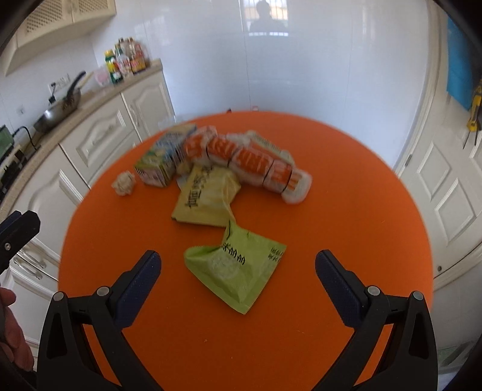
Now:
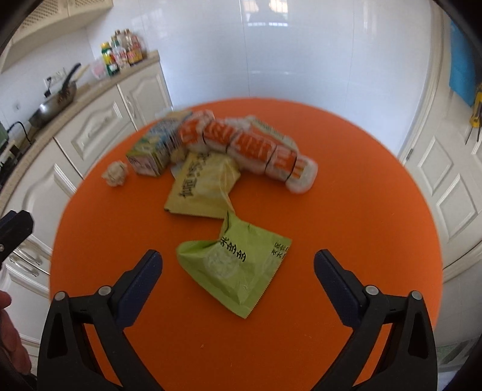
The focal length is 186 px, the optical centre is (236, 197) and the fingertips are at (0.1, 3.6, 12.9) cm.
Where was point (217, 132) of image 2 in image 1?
[219, 148]
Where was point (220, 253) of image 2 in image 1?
[222, 257]
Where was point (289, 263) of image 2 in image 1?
[285, 266]
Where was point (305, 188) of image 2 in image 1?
[299, 198]
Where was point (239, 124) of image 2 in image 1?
[240, 140]
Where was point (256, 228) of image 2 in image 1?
[255, 235]
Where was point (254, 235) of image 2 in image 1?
[252, 241]
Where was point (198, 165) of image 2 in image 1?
[202, 178]
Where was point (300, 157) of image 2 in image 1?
[295, 170]
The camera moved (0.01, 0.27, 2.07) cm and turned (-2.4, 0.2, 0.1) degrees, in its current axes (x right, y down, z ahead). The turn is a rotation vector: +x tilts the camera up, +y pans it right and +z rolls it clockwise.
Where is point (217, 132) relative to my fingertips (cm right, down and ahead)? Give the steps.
In image 1: (219, 148)
Lens distortion: small
With the camera's turn undone = (219, 148) rotated by (2.4, -0.2, -0.1) degrees = (218, 140)
Parallax in y = 140 − 132 = 8 px, too small to triangulate
Estimated depth ≈ 19.1 cm
Right of the camera ≈ -2.1 cm
Down from the camera ≈ -7.0 cm
From the fingertips = (right, down, depth) − fingertips = (-2.1, -7.0, 19.1) − (0.1, 3.6, 12.9) = (-2.2, -10.6, 6.2) cm
Between the fingers? no
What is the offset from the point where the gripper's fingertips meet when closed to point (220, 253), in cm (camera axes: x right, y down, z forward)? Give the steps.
In image 1: (222, 257)
Lens distortion: small
With the camera's turn undone = (222, 257) rotated by (2.4, -0.2, -0.1) degrees = (222, 249)
Parallax in y = 249 − 253 = -4 px, too small to triangulate
Estimated depth ≈ 13.7 cm
Right of the camera ≈ -1.2 cm
Down from the camera ≈ 4.3 cm
From the fingertips = (right, down, depth) − fingertips = (-1.2, 4.3, 13.7) − (0.1, 3.6, 12.9) = (-1.3, 0.7, 0.8) cm
Between the fingers? maybe
